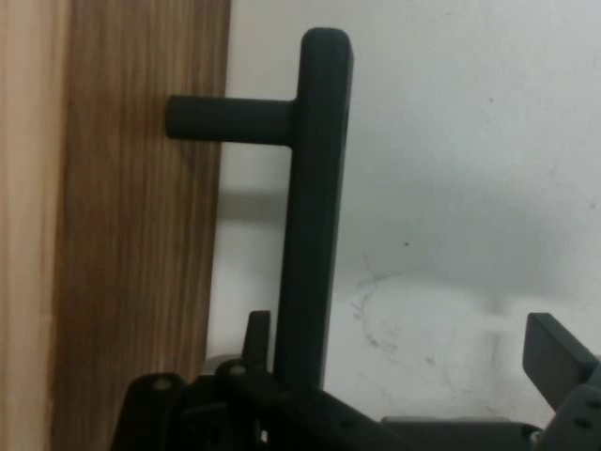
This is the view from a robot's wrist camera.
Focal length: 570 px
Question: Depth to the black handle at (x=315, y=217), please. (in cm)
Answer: From the viewpoint of this photo, the black handle at (x=315, y=217) is 15.0 cm away.

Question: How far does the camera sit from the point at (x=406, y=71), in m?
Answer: The z-distance from the camera to the point at (x=406, y=71) is 0.231 m.

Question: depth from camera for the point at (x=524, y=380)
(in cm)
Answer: The point at (x=524, y=380) has a depth from the camera of 22.8 cm.

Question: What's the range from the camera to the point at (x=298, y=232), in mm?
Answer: The point at (x=298, y=232) has a depth from the camera of 151 mm.

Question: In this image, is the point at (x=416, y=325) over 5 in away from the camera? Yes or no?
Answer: yes

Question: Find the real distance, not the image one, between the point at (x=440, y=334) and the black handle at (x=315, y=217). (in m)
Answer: The segment joining the point at (x=440, y=334) and the black handle at (x=315, y=217) has a length of 0.109 m.

